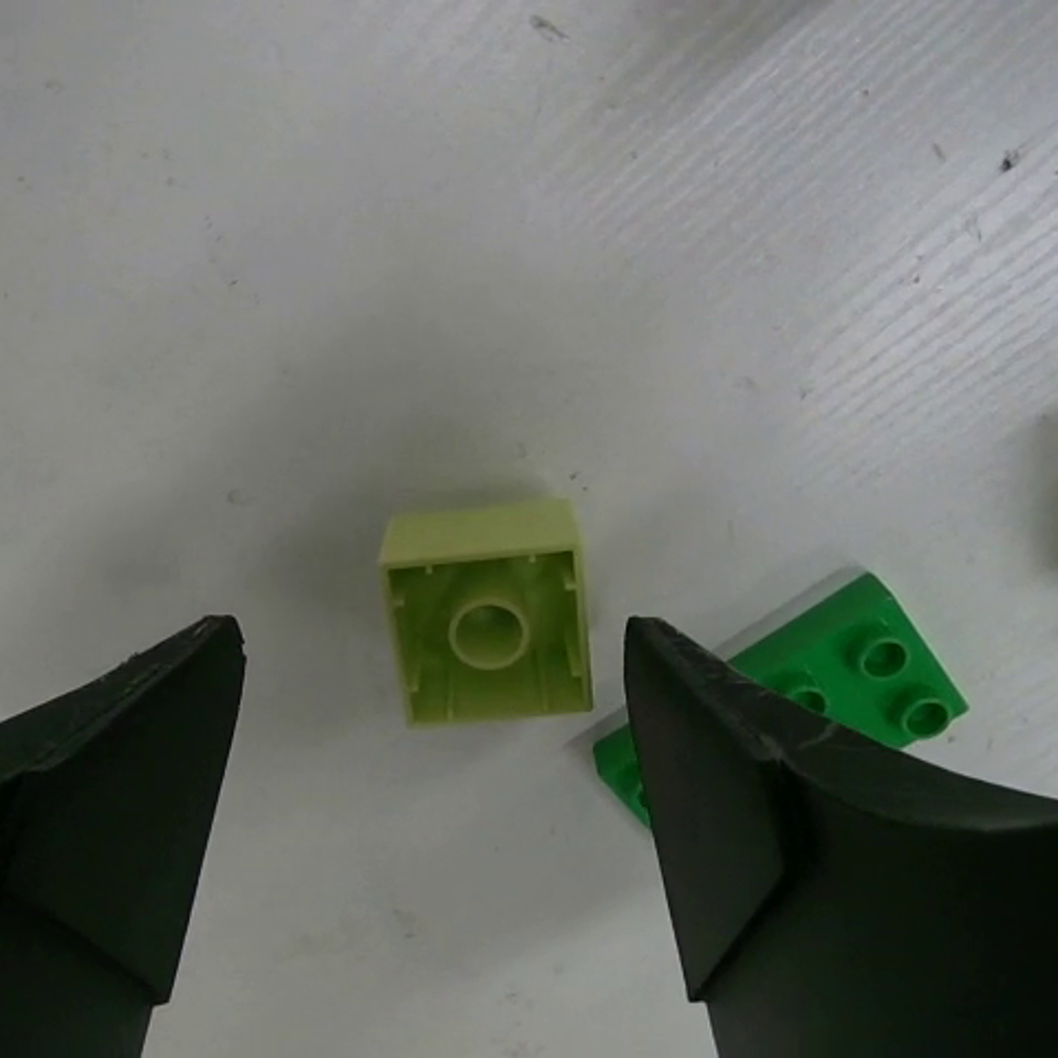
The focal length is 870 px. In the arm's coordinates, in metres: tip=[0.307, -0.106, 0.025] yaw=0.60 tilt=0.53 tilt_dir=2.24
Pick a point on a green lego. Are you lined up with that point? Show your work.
Green lego: at (486, 600)
Where the gripper would land: (426, 635)
Gap right in the picture ≈ 0.011 m
Gap up in the picture ≈ 0.012 m
Picture right, in the arm's axes = (cos(yaw), sin(yaw)) = (cos(0.60), sin(0.60)) = (0.825, 0.565)
Picture up, in the arm's axes = (-sin(yaw), cos(yaw)) = (-0.565, 0.825)
Move = gap right * picture right + gap up * picture up = 0.011 * (0.825, 0.565) + 0.012 * (-0.565, 0.825) = (0.002, 0.016) m
New position = tip + move = (0.307, -0.106) + (0.002, 0.016) = (0.309, -0.090) m
Length of the move = sqrt(0.002^2 + 0.016^2) = 0.016 m
Lined up (within 0.02 m)? 0.016 < 0.02, so yes
